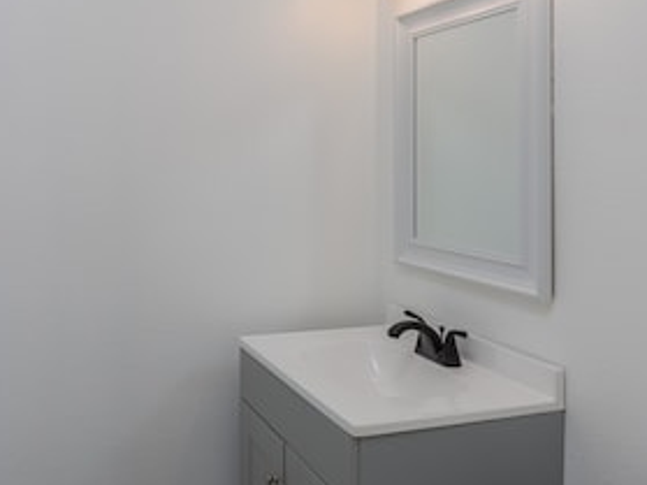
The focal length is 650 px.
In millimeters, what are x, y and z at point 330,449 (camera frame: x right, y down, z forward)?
(0, 400, 1364)

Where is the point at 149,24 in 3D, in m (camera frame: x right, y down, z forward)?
(-0.47, -0.60, 1.66)

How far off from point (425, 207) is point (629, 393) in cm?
67

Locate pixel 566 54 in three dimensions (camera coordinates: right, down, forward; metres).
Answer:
(0.48, -0.39, 1.41)

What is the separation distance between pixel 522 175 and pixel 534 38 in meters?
0.29

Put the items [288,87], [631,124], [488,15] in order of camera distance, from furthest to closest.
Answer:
[288,87], [488,15], [631,124]

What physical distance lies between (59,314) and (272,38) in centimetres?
97

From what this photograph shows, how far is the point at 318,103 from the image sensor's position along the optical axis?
192 cm

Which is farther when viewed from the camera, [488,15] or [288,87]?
[288,87]

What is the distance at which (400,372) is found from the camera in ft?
5.77

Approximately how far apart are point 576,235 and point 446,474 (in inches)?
21.1

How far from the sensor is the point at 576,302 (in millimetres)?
1443

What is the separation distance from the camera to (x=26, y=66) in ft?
5.02

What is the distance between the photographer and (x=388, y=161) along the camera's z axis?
78.0 inches

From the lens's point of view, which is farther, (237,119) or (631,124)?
(237,119)

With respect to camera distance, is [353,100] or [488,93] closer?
[488,93]

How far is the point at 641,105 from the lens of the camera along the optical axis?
128 centimetres

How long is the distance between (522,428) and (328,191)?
32.3 inches

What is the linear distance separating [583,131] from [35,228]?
128 centimetres

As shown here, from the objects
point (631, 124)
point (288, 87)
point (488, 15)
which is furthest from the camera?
point (288, 87)

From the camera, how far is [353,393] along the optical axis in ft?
4.99

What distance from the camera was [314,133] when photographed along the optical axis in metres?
1.93

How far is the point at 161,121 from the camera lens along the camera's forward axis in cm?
171
